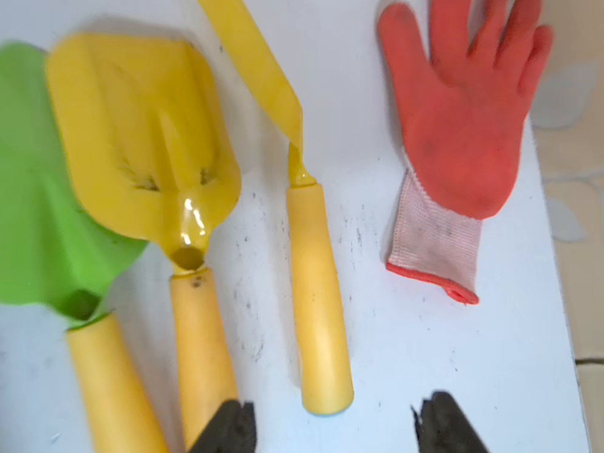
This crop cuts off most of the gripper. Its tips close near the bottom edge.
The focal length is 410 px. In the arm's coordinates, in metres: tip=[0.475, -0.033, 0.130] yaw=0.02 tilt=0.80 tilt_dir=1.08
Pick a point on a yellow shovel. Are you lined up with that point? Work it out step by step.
Yellow shovel: pixel (326, 377)
Spot straight below the gripper: (236, 360)
Error right in the image ≈ 0.042 m
Error up in the image ≈ -0.009 m
Image right, in the arm's axes = (cos(yaw), sin(yaw)) = (cos(0.02), sin(0.02)) = (1.000, 0.020)
Image up, in the arm's axes = (-sin(yaw), cos(yaw)) = (-0.020, 1.000)
Move = error right × image right + error up × image up = 0.042 × (1.000, 0.020) + (-0.009) × (-0.020, 1.000) = (0.042, -0.008) m
New position = tip + move = (0.475, -0.033) + (0.042, -0.008) = (0.517, -0.041) m
Distance to move = √(0.042² + (-0.008)²) = 0.043 m
Lined up (within 0.02 m)? 0.043 ≥ 0.02, so no
